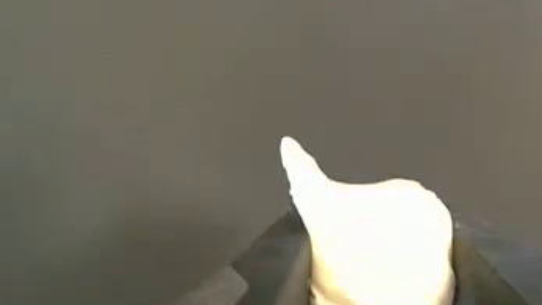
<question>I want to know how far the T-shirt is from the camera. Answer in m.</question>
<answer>no T-shirt visible</answer>
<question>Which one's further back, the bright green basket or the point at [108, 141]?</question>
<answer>not in view</answer>
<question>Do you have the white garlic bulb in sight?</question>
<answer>yes</answer>
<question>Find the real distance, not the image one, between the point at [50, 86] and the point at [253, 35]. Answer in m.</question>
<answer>0.078</answer>
